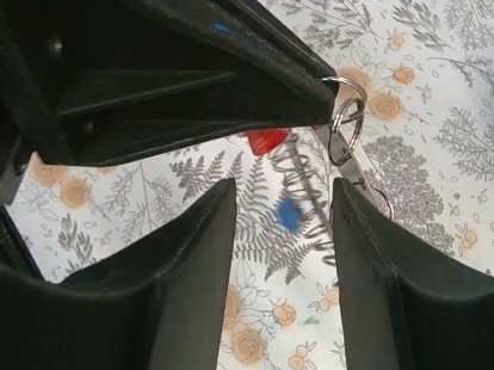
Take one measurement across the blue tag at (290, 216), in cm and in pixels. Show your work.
Physical size: about 2.6 cm
Edges: (278, 204), (299, 224)
Apparent size = sqrt((299 - 278)^2 + (224 - 204)^2) = 29 px
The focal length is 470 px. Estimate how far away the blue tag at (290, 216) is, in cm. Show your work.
Distance from the camera = focal length * physical size / apparent size = 470 * 2.6 / 29 = 42.1 cm
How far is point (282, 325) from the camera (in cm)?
39.8
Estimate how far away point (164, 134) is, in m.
0.141
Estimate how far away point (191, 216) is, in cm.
10.8
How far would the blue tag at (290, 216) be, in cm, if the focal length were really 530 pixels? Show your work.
Distance from the camera = focal length * physical size / apparent size = 530 * 2.6 / 29 = 47.5 cm
